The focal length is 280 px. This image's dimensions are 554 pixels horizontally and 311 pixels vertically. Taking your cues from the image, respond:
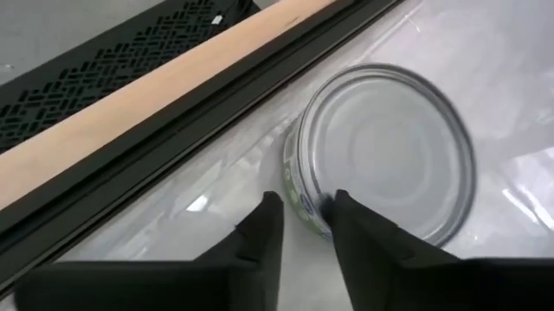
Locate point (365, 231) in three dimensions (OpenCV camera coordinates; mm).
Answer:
(22, 19, 72)

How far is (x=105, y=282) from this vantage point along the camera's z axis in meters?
0.04

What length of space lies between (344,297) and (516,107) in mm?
159

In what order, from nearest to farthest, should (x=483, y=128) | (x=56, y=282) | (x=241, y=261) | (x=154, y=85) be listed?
1. (x=56, y=282)
2. (x=241, y=261)
3. (x=154, y=85)
4. (x=483, y=128)

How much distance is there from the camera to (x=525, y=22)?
0.19 m

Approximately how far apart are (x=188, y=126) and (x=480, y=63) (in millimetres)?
175

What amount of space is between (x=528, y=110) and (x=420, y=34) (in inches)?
3.37

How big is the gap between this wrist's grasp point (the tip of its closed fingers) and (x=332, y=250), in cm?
2.8

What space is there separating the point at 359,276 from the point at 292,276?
0.139 feet

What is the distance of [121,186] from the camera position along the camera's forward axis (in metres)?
0.11

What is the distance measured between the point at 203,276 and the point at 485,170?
17.2cm

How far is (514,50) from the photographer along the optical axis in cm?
18.1

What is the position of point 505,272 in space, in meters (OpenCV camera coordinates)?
(0.028, 0.014, 0.035)

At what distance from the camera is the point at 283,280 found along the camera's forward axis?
4.35 inches

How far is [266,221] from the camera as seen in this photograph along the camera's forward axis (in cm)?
7.8

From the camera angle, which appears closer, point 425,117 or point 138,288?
point 138,288

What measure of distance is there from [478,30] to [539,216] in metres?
0.12

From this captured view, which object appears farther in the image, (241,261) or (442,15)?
(442,15)

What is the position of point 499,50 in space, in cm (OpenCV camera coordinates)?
(14.0, -6.9, 17.6)

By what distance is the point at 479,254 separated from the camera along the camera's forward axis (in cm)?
14.5

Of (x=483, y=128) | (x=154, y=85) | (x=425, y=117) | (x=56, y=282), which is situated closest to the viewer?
(x=56, y=282)

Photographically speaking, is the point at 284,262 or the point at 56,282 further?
the point at 284,262

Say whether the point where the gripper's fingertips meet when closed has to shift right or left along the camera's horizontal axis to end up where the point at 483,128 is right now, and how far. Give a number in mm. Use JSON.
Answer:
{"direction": "right", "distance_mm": 107}

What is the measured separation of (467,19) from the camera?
0.17m

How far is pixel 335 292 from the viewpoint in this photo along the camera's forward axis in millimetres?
117

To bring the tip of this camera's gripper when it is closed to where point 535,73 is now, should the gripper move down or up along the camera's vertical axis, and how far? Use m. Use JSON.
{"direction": "up", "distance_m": 0.075}

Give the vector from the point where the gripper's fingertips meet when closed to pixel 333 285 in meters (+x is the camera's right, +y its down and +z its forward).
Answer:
(0.013, 0.035, 0.008)
